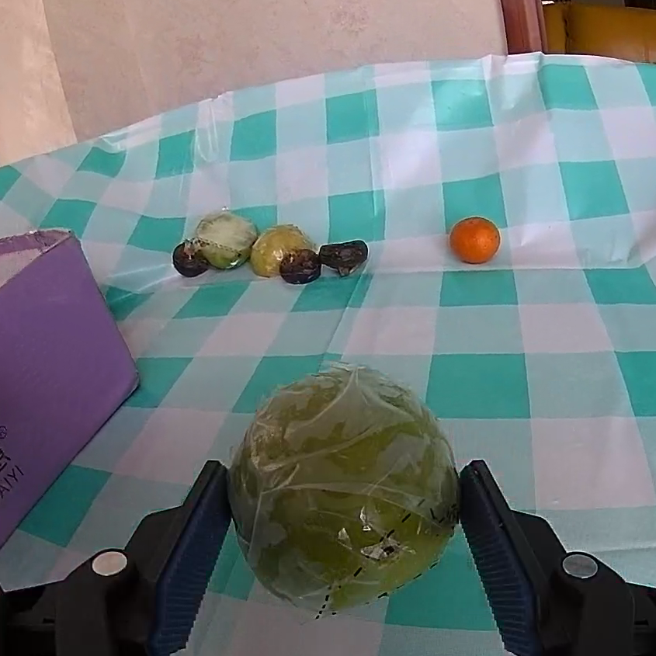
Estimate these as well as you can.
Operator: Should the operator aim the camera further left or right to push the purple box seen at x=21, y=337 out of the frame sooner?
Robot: right
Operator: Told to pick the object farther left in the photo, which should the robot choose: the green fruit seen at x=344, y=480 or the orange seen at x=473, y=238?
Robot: the green fruit
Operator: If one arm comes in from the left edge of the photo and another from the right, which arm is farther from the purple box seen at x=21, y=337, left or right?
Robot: right
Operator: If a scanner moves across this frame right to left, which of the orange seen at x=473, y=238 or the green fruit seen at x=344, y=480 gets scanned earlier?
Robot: the orange
